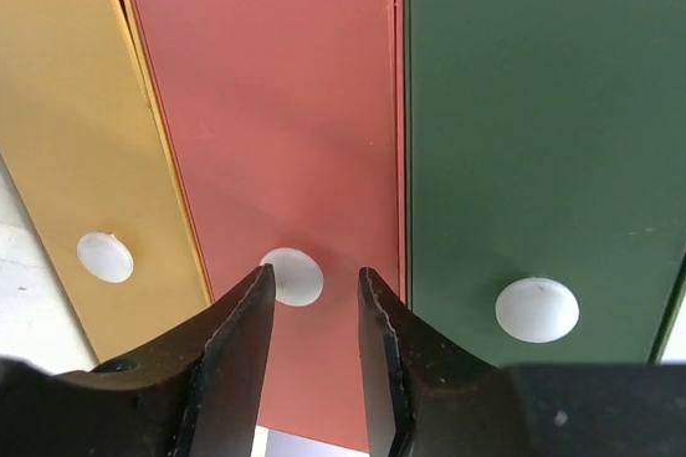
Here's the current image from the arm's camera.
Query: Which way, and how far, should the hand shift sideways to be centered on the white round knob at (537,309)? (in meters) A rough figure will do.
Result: Right 0.06 m
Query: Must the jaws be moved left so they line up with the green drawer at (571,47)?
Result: No
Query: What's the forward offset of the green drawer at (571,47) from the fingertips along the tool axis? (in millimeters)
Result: Around 12 mm
